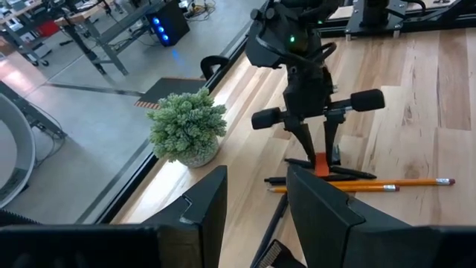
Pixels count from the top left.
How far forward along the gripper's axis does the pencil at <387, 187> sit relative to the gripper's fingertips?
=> Roughly 7.8 in ahead of the tips.
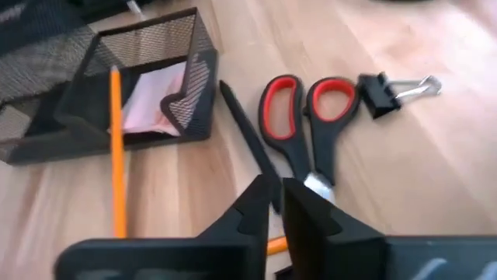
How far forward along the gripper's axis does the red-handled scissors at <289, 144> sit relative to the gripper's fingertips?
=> Roughly 2.8 in ahead of the tips.
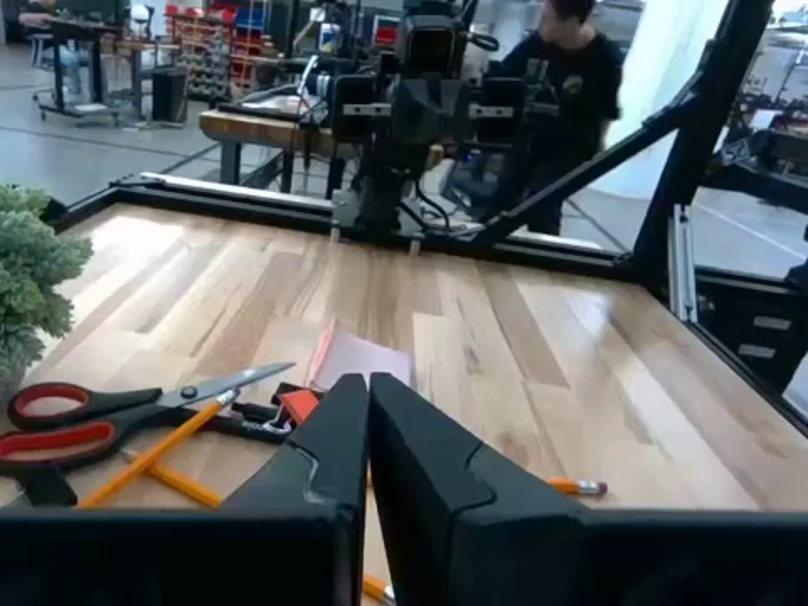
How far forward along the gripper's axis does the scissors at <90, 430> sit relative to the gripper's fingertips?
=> Roughly 7.0 in ahead of the tips.
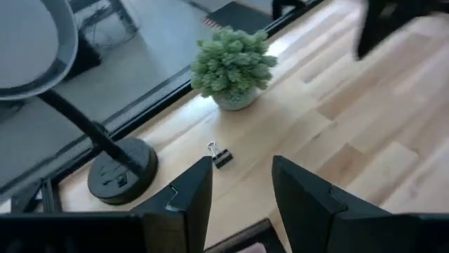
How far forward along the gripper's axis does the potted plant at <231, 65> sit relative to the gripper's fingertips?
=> Roughly 11.1 in ahead of the tips.
